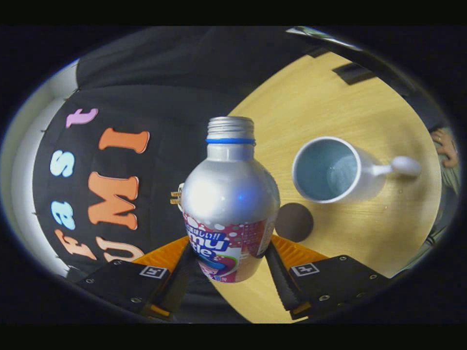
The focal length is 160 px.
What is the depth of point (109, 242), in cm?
58.2
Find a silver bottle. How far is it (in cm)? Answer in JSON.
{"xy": [229, 191], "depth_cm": 8.3}
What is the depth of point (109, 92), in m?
0.538
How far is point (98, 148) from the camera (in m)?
0.556
